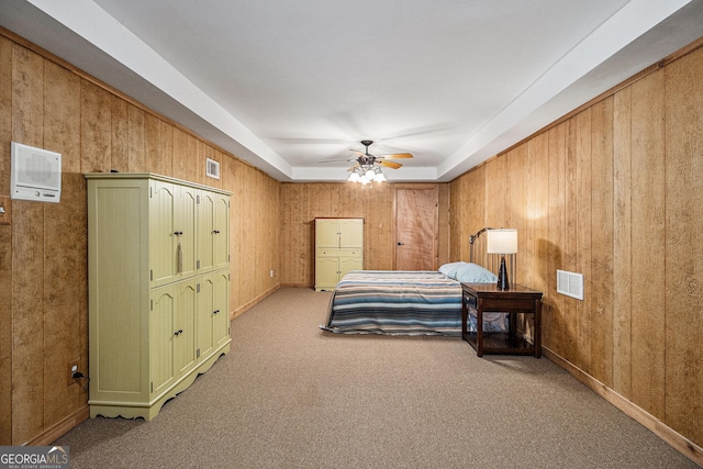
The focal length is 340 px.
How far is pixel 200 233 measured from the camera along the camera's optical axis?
2.89 m

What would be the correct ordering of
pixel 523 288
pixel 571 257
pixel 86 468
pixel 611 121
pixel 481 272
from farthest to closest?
pixel 481 272 → pixel 523 288 → pixel 571 257 → pixel 611 121 → pixel 86 468

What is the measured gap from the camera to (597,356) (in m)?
2.65

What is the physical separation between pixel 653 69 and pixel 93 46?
11.1ft

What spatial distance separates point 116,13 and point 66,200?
1171 mm

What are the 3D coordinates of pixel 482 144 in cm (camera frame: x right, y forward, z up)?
(165, 425, 113)

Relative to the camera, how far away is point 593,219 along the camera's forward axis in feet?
8.86

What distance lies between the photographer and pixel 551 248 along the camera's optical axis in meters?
3.31

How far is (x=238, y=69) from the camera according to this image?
2736mm

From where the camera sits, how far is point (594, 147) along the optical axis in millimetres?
2697

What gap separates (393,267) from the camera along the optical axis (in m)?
7.40

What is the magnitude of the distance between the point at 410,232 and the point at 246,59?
5.39 metres

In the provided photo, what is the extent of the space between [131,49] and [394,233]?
5.82 metres

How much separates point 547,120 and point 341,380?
3020 mm

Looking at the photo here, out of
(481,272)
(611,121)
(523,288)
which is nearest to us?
(611,121)

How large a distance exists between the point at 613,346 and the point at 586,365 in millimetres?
368

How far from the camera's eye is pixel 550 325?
10.9 feet

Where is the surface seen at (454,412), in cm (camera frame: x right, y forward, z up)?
(70, 232, -122)

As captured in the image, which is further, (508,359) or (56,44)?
(508,359)

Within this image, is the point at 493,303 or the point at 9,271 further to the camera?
the point at 493,303

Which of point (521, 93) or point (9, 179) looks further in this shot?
point (521, 93)

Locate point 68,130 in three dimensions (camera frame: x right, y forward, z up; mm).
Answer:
(-1807, 2166, 667)

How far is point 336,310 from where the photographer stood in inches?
161
